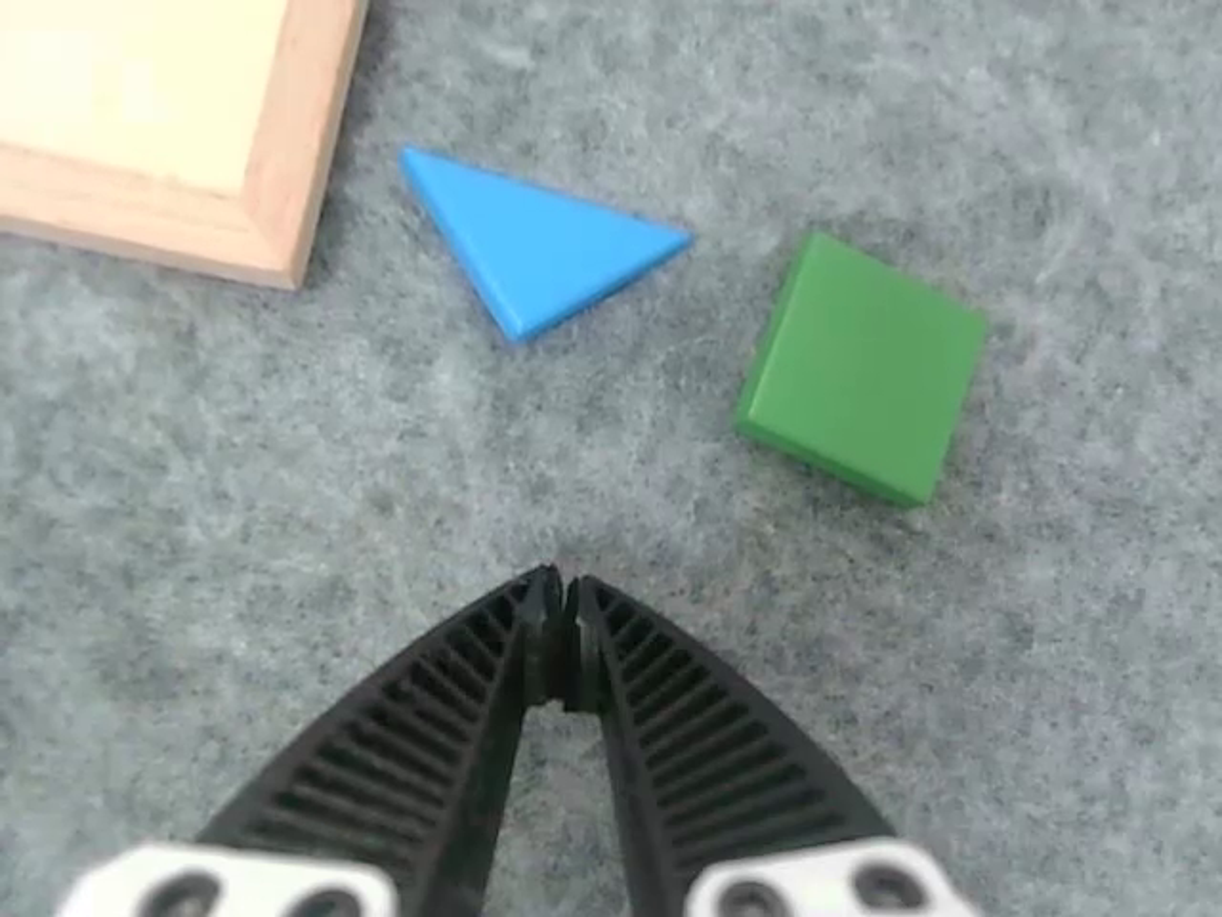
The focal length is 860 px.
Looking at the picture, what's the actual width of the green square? 3.6 centimetres
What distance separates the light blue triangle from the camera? 13.6 centimetres
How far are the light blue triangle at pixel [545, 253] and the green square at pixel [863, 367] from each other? 5.5 centimetres
